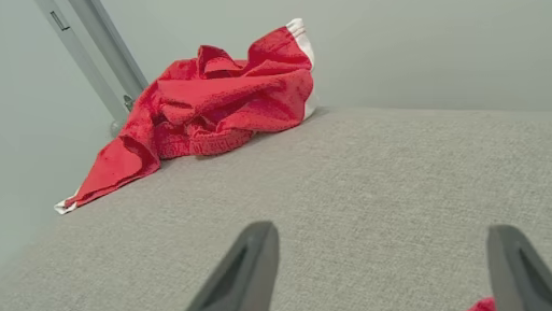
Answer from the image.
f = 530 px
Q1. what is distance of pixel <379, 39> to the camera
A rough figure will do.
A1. 30 inches from the camera.

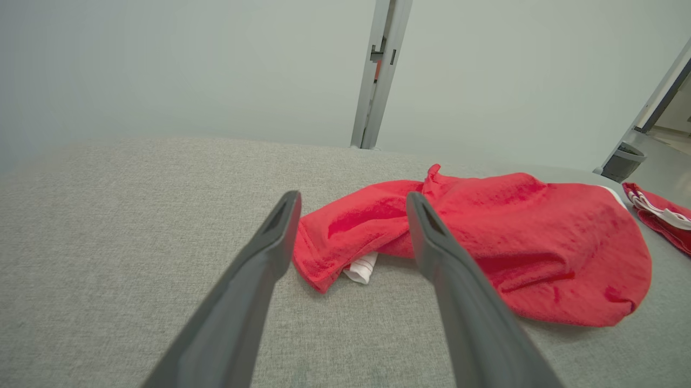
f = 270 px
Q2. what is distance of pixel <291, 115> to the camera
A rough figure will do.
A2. 26 inches from the camera.

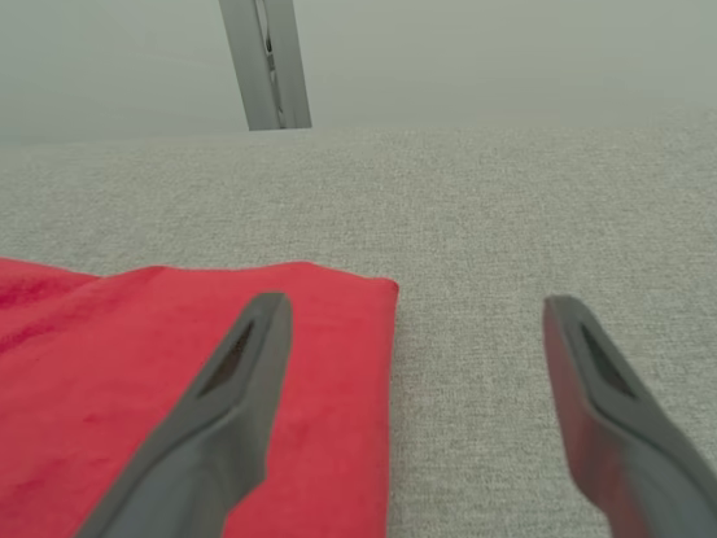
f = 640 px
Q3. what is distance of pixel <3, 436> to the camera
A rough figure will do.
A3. 8 inches from the camera.

